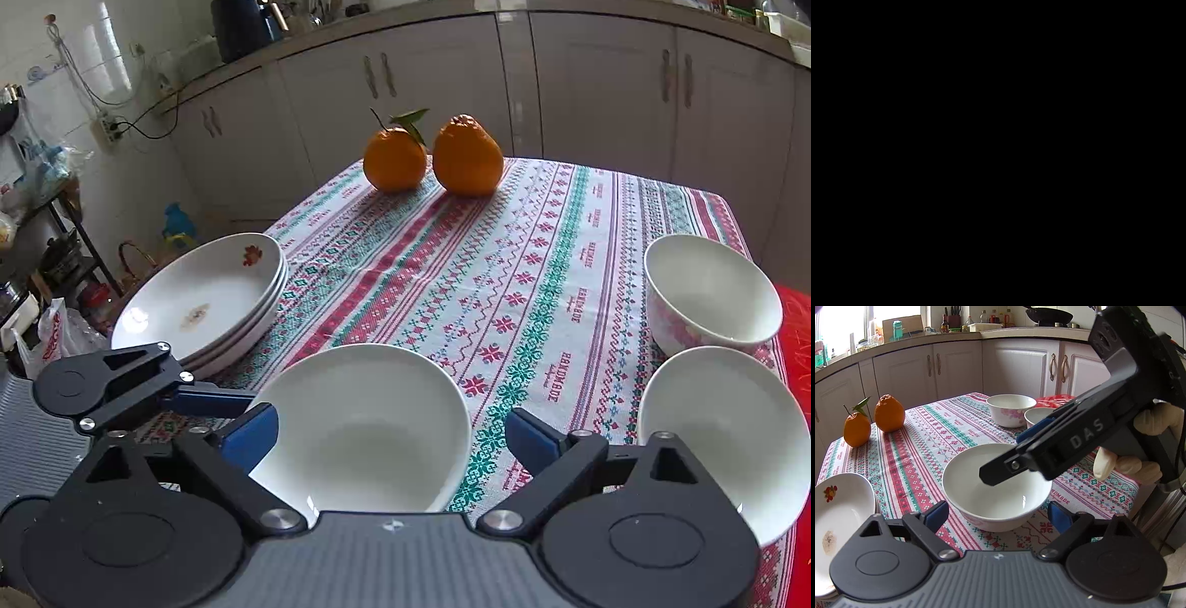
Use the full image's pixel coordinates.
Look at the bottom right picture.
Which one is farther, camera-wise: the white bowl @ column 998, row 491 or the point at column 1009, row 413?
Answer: The point at column 1009, row 413 is the farther one.
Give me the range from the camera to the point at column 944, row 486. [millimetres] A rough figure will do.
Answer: Estimated at 153 millimetres.
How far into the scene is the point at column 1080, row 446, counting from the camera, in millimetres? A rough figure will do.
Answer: Close to 76 millimetres.
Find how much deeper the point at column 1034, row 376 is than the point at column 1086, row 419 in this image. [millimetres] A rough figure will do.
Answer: 792 millimetres behind.
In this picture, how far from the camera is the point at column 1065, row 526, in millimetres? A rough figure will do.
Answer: Its depth is about 108 millimetres.
